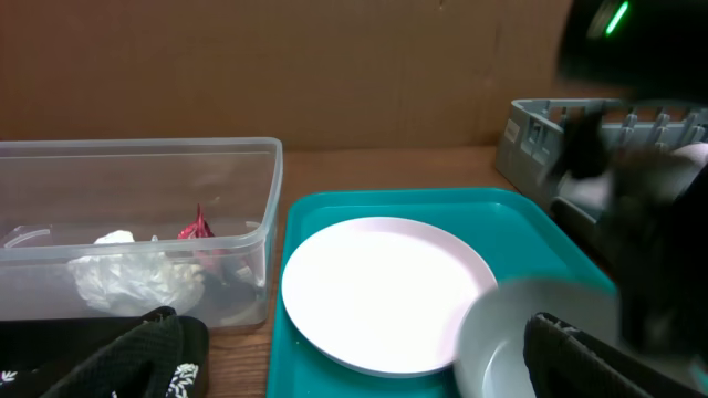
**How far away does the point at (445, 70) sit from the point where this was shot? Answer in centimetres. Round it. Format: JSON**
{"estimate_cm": 56}

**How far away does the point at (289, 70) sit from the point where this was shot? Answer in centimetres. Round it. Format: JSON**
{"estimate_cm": 54}

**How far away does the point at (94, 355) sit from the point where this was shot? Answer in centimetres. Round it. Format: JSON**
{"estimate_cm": 7}

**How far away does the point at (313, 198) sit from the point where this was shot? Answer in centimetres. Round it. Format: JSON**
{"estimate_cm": 44}

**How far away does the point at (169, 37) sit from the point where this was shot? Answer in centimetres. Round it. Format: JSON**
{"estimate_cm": 50}

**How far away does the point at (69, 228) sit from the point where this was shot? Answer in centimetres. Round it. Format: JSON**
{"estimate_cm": 39}

